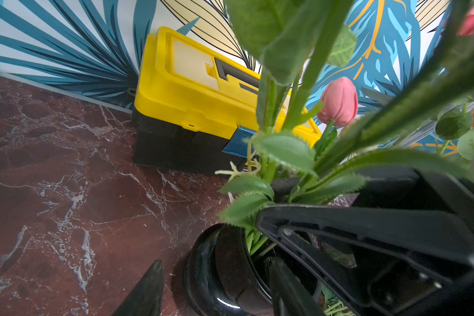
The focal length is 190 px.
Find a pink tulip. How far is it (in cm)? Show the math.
Position in the image: (339, 95)
Endpoints: (320, 98), (358, 104)
Span in pixels = sqrt((358 - 320)**2 + (104 - 98)**2) = 38 px
Real span ~ 3.6 cm
Depth = focal length * real span / span in pixels = 190 * 3.6 / 38 = 18.0 cm
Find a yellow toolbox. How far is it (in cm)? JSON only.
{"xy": [196, 92], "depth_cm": 24.7}
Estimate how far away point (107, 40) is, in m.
0.336
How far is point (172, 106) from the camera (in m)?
0.243
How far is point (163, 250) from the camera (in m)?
0.289
